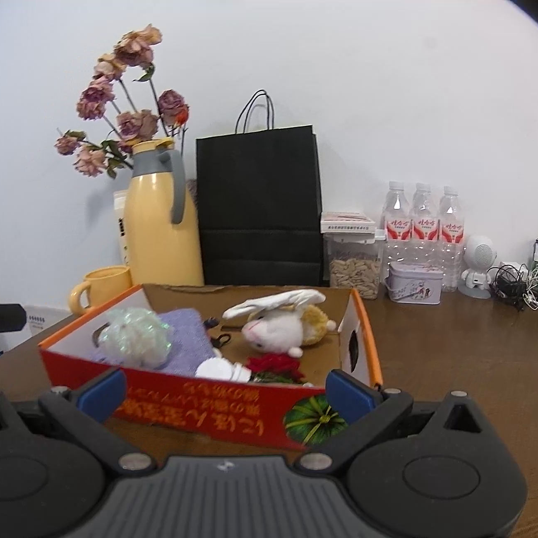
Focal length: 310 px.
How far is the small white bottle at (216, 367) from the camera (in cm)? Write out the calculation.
Physical size ≈ 5.1 cm
Edge pixels: (199, 365), (250, 372)
Apparent size = √((250 − 199)² + (372 − 365)²) = 51 px
Distance = focal length × physical size / apparent size = 310 × 5.1 / 51 = 31.0 cm
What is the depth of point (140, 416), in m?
0.266
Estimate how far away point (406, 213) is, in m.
0.547
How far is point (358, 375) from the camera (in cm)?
24.9
